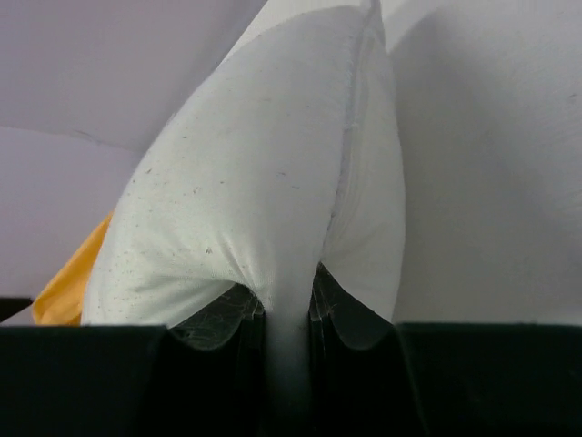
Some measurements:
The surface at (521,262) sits 219 millimeters from the camera.
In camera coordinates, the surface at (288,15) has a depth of 474 millimeters.
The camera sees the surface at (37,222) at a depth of 842 millimeters.
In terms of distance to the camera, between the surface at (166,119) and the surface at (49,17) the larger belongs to the surface at (166,119).
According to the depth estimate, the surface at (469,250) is 246 millimeters from the camera.
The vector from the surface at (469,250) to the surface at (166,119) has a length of 841 millimeters.
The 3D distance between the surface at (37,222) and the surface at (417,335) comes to 1013 millimeters.
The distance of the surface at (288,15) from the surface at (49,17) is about 411 millimeters.
